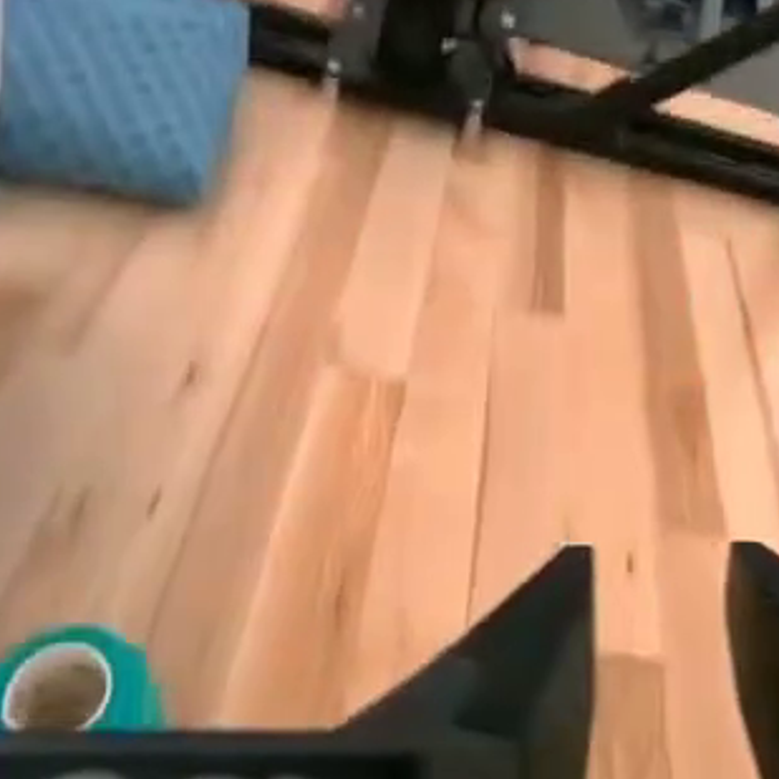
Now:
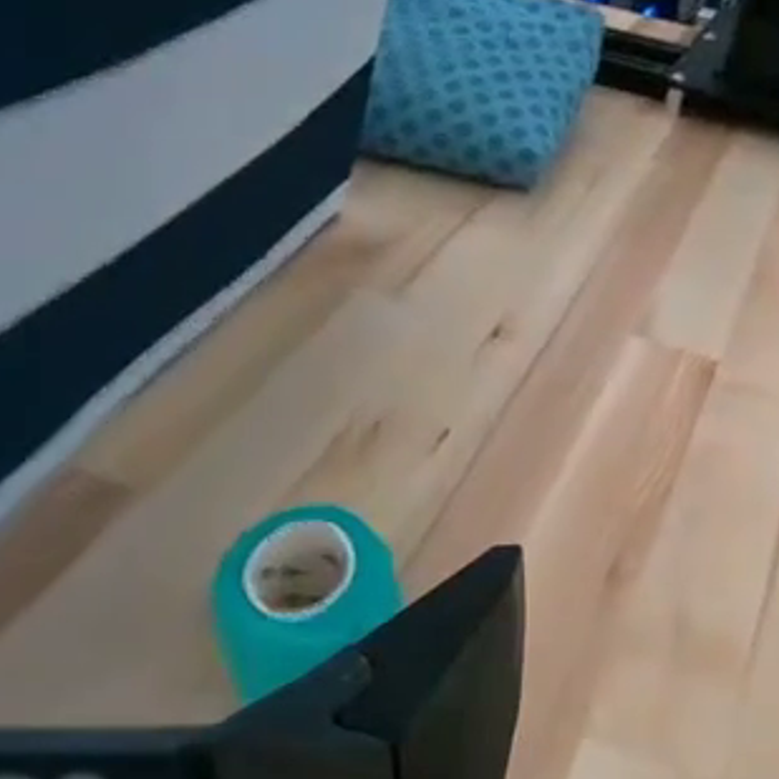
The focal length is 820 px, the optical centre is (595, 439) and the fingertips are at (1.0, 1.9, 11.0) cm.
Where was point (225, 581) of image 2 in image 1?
out of view
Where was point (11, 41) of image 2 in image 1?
out of view
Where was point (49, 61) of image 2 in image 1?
out of view
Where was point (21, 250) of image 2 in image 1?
out of view
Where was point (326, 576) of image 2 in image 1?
[86, 698]
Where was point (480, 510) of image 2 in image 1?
[206, 573]
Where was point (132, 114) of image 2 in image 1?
out of view
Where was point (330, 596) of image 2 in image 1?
[96, 717]
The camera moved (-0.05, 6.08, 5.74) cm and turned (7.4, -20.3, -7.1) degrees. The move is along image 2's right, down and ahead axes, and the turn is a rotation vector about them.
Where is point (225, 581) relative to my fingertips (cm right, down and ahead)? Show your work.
In image 1: out of view, so can't triangulate
Estimated depth ≈ 21.1 cm
Right of the camera = (x - centre x) * depth / focal length = (225 - 595) * 21.1 / 820 = -9.5 cm
Down from the camera = (y - centre y) * depth / focal length = (581 - 439) * 21.1 / 820 = 3.7 cm
From the fingertips = (right, down, depth) - fingertips = (-9.5, 3.7, 21.1) - (1.0, 1.9, 11.0) = (-10.5, 1.8, 10.1) cm
Between the fingers? no
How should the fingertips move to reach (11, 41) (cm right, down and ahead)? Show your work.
In image 1: out of view, so can't triangulate
Estimated depth ≈ 17.6 cm
Right of the camera ≈ -12.7 cm
Down from the camera ≈ -8.7 cm
From the fingertips = (right, down, depth) - fingertips = (-12.7, -8.7, 17.6) - (1.0, 1.9, 11.0) = (-13.7, -10.6, 6.6) cm
Between the fingers? no
